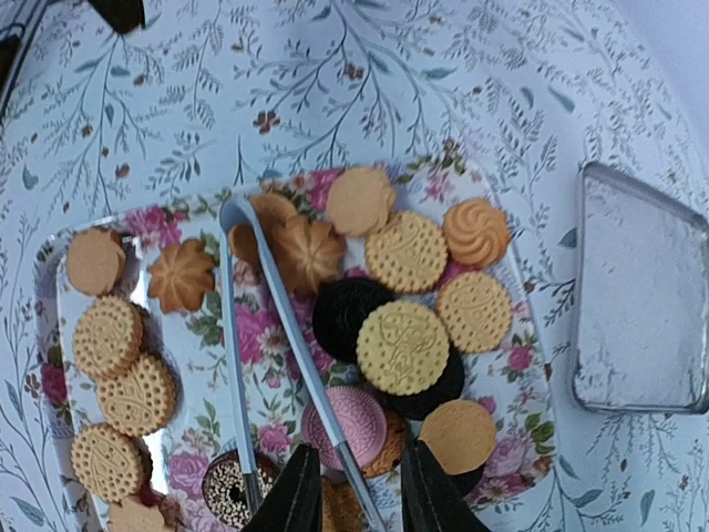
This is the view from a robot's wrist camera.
If this photo were mirrored top-to-bottom, would the flower-shaped cookie at pixel (183, 277) appear on the right or left of the golden cookie at pixel (473, 307)? Return JSON.
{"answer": "left"}
If the image were wrongly displayed as its mirror image, which way would one look from the flower-shaped cookie at pixel (183, 277) to find the golden cookie at pixel (473, 307), right or left? Return JSON.
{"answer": "left"}
